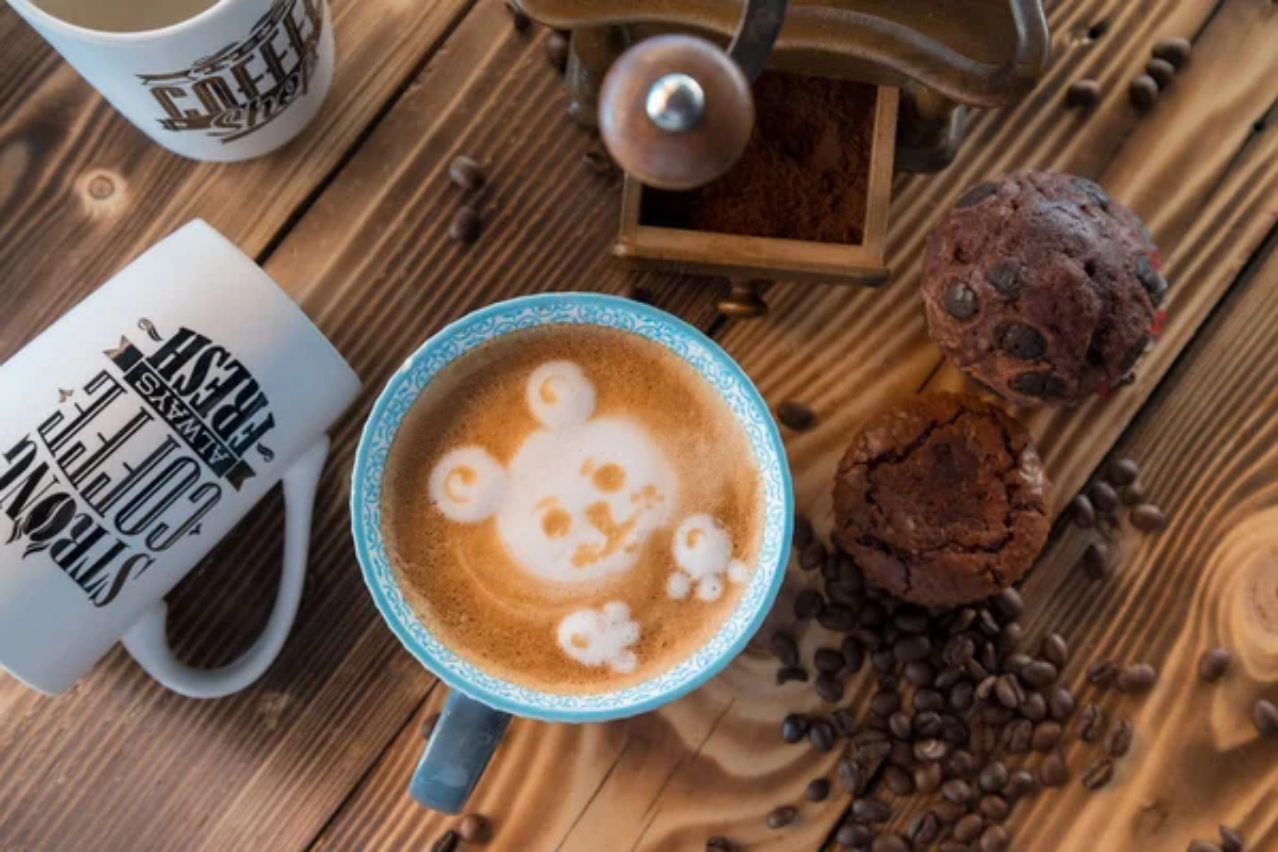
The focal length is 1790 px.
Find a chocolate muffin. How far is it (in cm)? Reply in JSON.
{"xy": [1042, 288], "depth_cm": 48.0}
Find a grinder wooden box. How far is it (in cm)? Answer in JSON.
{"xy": [769, 248], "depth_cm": 48.0}
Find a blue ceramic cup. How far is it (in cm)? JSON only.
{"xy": [501, 695], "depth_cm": 47.0}
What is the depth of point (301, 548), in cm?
51.4
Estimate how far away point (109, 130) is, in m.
0.527
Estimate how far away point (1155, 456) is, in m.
0.535
